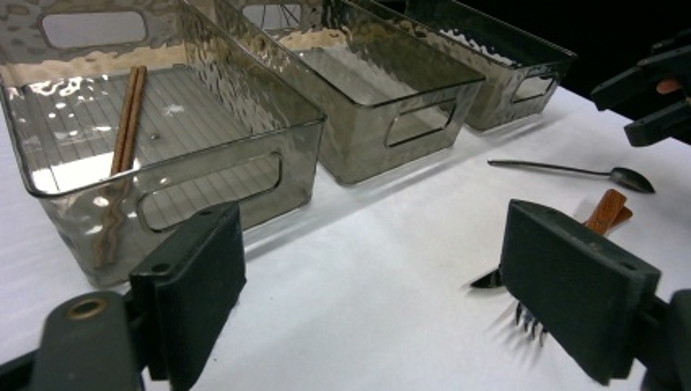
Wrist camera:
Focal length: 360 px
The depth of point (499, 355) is 209 millimetres.
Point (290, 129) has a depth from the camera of 209 millimetres.
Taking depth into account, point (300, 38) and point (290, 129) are 321 millimetres apart.
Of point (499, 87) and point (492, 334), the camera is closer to point (492, 334).
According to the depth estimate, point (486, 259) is 263 millimetres from the camera.
